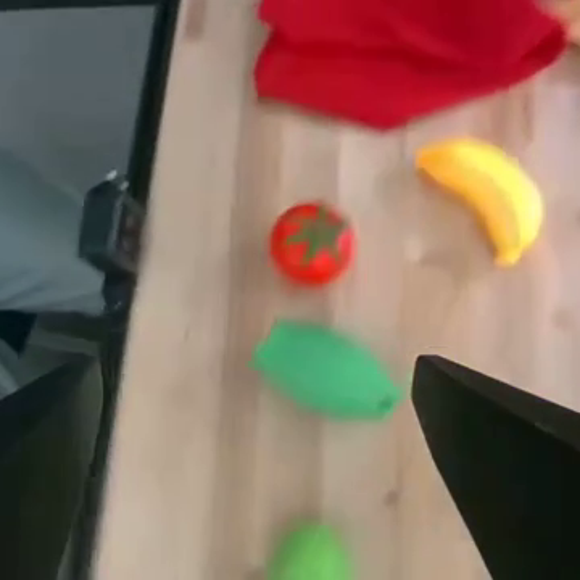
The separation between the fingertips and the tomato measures 22.7 centimeters.
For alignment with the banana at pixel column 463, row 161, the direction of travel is right.
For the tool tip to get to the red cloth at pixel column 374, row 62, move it 10.4 centimeters right, 7.6 centimeters up and 33.4 centimeters forward.
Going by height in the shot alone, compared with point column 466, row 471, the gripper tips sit higher.
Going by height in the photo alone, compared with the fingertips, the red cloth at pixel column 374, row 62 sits higher.
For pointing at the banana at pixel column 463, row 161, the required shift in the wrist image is up.
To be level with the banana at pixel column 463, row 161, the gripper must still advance 25.6 centimeters.
